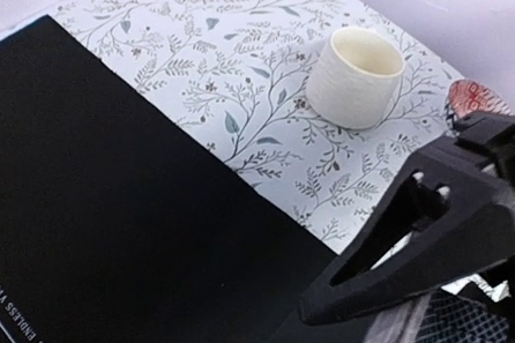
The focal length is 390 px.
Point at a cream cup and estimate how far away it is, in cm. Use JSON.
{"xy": [353, 74], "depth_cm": 38.7}
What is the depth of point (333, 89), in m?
0.41
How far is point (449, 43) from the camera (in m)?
0.64
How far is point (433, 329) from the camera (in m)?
0.12
